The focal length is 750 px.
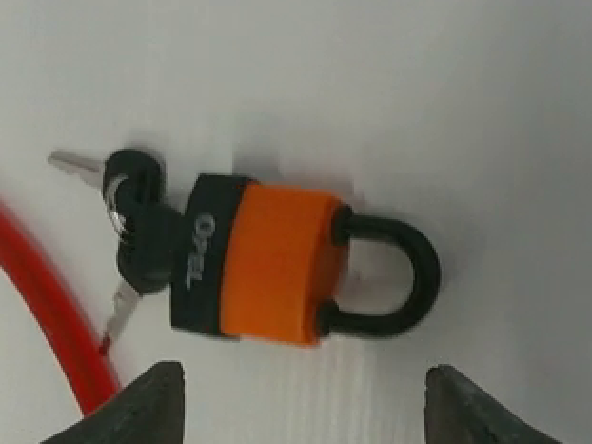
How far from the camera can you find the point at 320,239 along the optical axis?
7.51 inches

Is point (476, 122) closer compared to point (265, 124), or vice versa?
point (476, 122)

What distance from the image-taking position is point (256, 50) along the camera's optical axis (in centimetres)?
22.2

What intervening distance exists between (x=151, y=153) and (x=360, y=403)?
104mm

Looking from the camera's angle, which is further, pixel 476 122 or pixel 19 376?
pixel 19 376

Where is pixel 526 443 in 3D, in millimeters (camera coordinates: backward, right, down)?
(-97, 31, 30)

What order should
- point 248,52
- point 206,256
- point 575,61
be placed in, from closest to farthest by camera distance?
point 575,61 < point 206,256 < point 248,52

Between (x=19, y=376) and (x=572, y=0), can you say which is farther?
(x=19, y=376)

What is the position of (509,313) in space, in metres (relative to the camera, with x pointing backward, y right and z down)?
(-0.184, 0.053, 0.023)

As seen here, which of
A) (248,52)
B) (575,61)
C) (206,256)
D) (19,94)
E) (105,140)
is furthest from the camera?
(19,94)

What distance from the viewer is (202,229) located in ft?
0.667

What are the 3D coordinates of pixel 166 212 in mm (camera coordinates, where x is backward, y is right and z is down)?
(-222, -38, -2)

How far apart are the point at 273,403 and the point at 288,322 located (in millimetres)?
40

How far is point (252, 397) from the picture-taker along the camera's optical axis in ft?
0.738

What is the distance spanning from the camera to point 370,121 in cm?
20.3

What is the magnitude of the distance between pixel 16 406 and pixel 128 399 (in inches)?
7.39

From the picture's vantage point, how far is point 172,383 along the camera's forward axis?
133 millimetres

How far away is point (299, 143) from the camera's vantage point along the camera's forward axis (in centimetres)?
21.5

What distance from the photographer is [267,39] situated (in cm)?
22.0

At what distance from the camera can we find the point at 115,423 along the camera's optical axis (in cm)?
10.6

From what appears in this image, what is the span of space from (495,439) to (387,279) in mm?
102

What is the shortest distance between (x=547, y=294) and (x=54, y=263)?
0.568 ft
